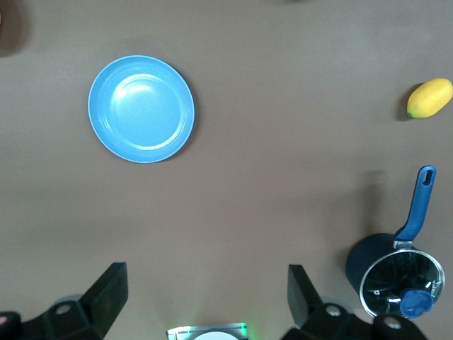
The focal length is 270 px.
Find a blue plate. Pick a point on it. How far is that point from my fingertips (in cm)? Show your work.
Where the fingertips would meet: at (210, 270), depth: about 16.4 cm
Blue plate: at (140, 100), depth: about 53.0 cm
Ahead = object depth - fingertip depth = 53.0 - 16.4 = 36.6 cm
Right of the fingertips: about -15.9 cm
Down from the fingertips: about -19.6 cm
Total distance = sqrt(ahead^2 + right^2 + down^2) = sqrt(36.6^2 + (-15.9)^2 + (-19.6)^2) = 44.5 cm
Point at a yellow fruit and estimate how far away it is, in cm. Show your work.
Location: (427, 100)
Opposite edges: (420, 86), (438, 110)
Size in pixels = sqrt((438 - 420)^2 + (110 - 86)^2) = 30 px
Physical size: about 5.5 cm
Distance from the camera = focal length * physical size / size in pixels = 270 * 5.5 / 30 = 49.5 cm
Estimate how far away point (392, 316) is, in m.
0.099
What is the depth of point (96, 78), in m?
0.503
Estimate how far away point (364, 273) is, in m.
0.542
